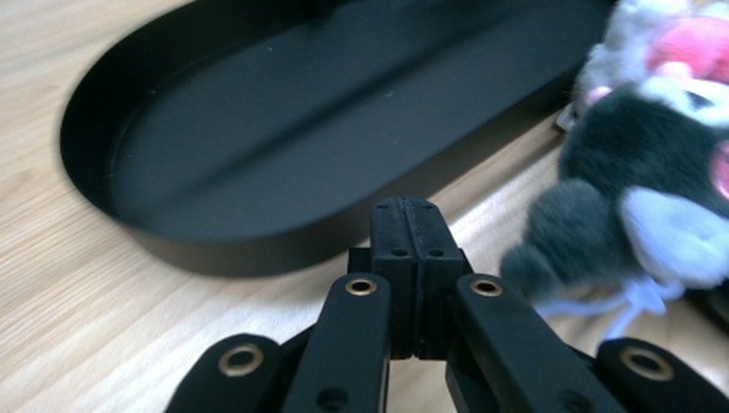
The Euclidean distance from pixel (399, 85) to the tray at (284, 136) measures 64 millimeters.
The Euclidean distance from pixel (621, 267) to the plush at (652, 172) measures 27 millimeters.
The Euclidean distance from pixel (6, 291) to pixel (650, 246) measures 217 millimeters.
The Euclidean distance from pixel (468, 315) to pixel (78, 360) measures 135 millimeters.
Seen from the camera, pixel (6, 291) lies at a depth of 141 millimeters.
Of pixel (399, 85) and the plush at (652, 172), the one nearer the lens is the plush at (652, 172).
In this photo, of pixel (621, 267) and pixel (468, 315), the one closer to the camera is pixel (468, 315).
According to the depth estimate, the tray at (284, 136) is 174 millimeters from the camera.
